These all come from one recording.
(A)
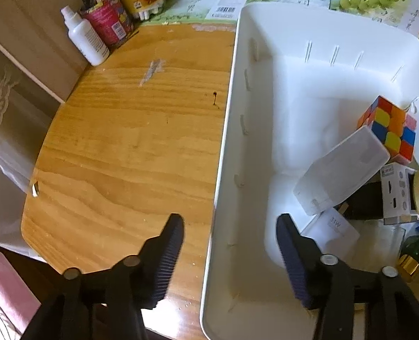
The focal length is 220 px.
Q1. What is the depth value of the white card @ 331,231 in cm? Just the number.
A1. 16.6

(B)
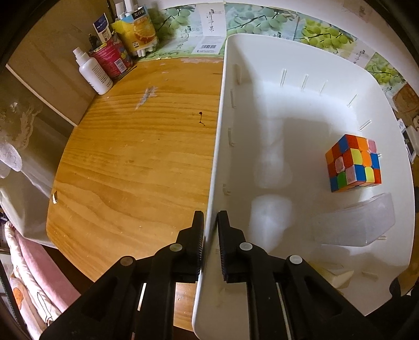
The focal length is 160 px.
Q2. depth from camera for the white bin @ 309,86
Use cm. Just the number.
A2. 19.9

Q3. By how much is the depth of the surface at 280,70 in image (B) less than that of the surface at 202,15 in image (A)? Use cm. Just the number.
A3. 13.1

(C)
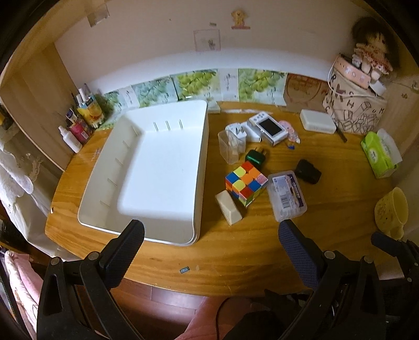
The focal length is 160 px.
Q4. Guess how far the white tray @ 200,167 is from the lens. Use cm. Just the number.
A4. 28.0

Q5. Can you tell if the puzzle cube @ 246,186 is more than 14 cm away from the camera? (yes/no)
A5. yes

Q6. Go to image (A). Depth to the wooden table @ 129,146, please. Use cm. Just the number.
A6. 26.6

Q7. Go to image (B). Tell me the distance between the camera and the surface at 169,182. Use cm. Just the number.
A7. 19.8

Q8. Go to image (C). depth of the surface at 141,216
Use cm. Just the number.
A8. 32.4

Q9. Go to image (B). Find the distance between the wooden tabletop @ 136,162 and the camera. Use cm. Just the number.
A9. 21.3

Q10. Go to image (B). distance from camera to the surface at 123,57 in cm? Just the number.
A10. 25.2

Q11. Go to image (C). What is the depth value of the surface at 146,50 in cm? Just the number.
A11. 36.1

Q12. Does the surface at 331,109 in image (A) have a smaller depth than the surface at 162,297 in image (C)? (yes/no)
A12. yes

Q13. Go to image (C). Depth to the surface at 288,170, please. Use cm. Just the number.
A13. 31.7

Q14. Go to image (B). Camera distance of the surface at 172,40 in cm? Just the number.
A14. 30.7

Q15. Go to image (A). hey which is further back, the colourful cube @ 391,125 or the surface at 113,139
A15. surface at 113,139

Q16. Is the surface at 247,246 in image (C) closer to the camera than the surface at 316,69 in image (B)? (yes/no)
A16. no

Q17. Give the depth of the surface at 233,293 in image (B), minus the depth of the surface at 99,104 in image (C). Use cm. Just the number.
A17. -38.8

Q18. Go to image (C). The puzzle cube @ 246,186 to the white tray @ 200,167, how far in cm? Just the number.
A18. 8.6

